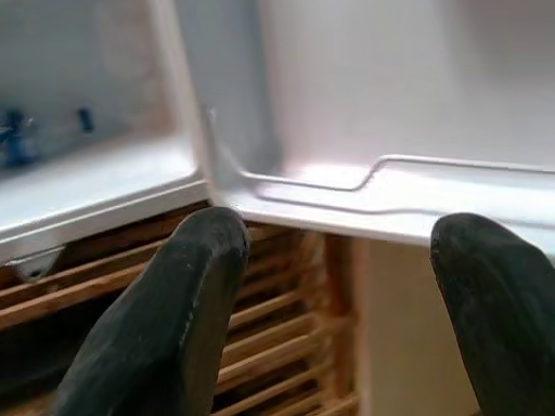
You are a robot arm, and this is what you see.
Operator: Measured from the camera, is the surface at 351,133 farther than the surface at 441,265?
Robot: yes
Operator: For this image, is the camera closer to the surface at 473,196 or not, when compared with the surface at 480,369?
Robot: no
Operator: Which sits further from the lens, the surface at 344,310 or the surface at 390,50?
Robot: the surface at 344,310
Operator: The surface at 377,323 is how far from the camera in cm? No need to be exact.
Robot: 57 cm
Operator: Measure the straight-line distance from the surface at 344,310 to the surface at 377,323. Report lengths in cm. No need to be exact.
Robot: 5 cm
